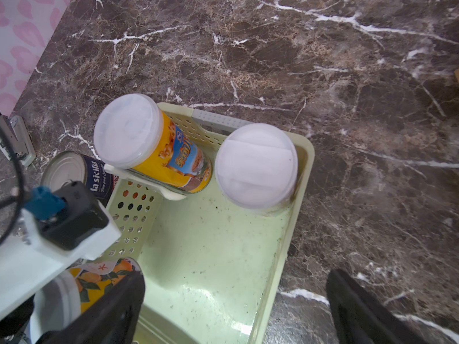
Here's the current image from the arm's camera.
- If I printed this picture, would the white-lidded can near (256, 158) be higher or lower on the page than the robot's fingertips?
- Higher.
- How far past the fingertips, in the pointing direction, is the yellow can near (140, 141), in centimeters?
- Roughly 9.5 cm.
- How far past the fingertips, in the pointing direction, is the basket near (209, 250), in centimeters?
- Roughly 13.3 cm.
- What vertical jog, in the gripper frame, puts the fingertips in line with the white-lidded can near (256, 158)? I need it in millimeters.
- 29 mm up.
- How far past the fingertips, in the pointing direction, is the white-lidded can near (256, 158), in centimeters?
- Roughly 7.9 cm.
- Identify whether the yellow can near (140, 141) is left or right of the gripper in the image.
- Left.
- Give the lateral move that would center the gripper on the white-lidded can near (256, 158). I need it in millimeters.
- 18 mm to the right.
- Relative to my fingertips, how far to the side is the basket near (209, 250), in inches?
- 1.4 in to the left.
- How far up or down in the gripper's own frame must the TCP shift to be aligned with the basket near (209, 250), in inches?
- 4.8 in down.
